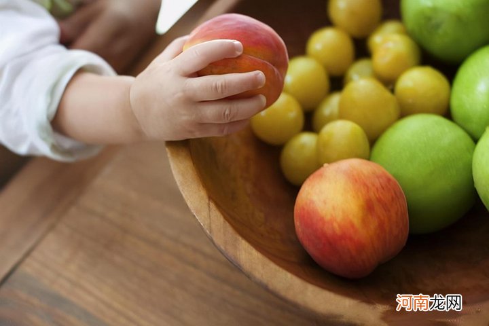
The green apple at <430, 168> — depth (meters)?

I'd estimate 0.421 meters.

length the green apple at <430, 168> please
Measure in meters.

Estimated 0.070 meters.

